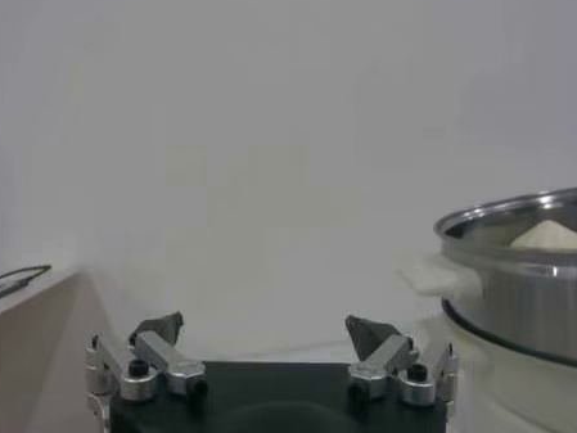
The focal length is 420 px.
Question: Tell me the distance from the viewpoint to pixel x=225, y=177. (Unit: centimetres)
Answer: 67.4 centimetres

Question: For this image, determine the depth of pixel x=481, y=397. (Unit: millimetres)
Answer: 361 millimetres

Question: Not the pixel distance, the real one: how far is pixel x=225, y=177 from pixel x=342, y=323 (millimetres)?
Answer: 301 millimetres

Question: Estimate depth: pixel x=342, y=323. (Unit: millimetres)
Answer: 695 millimetres

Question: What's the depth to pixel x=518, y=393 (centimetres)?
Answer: 31.2 centimetres

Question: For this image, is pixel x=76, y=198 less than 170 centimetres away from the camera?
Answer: yes

